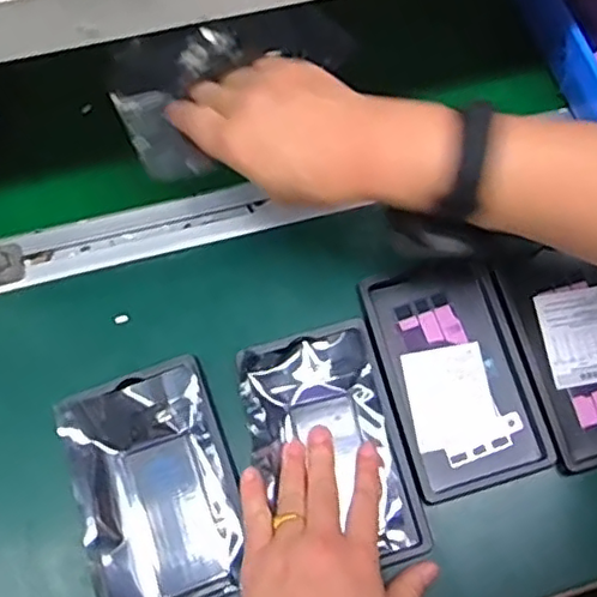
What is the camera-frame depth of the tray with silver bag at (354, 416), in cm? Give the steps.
Edges: (314, 329), (387, 565)
Real size across the line of sight ≈ 16.2 cm
Size in the image = sqrt((387 - 314)^2 + (565 - 329)^2) = 247 px
Focal length ≈ 700 px
Distance = focal length * real size / size in the image = 700 * 16.2 / 247 = 45.9 cm
